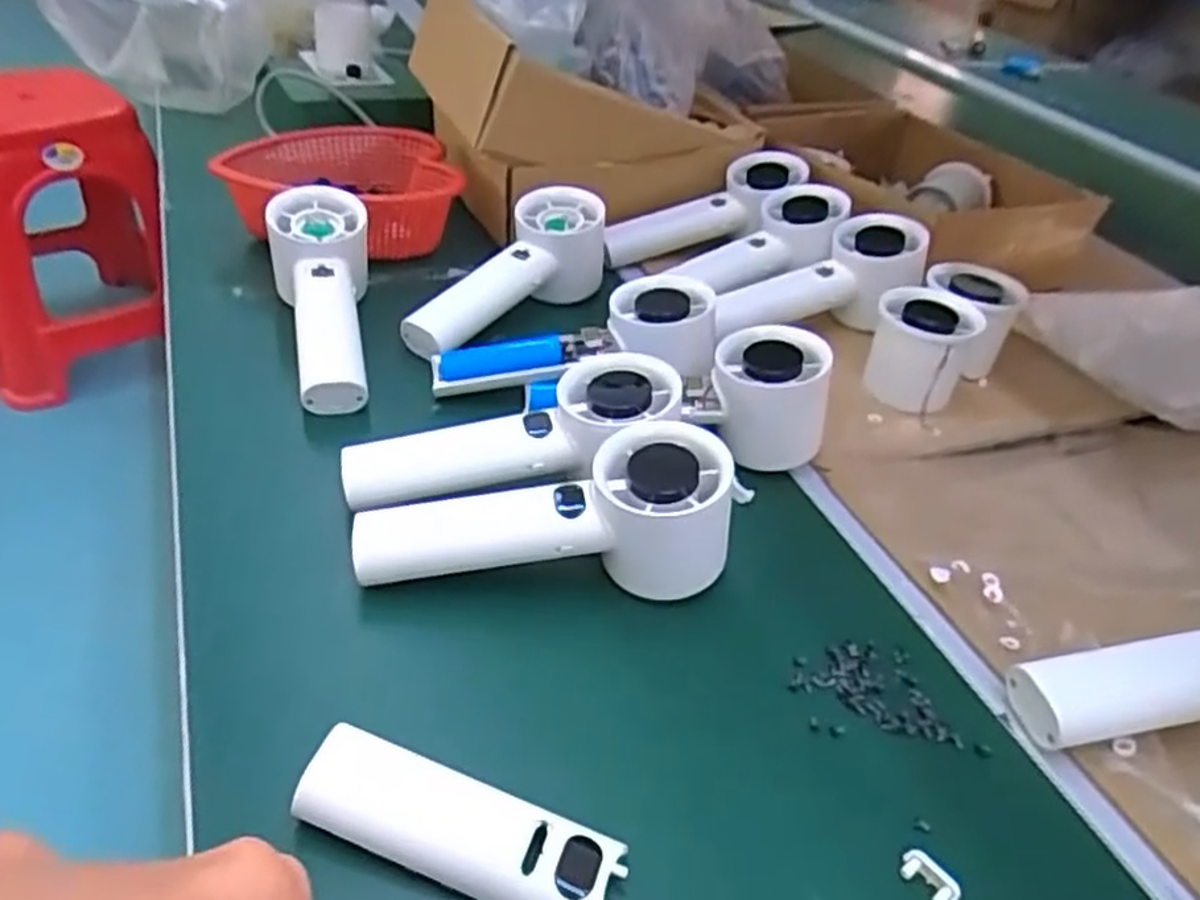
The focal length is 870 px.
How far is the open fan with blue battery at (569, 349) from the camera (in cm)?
48.5
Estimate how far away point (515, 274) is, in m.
0.551
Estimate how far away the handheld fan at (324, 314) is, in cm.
51.1
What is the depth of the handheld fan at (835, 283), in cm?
56.4
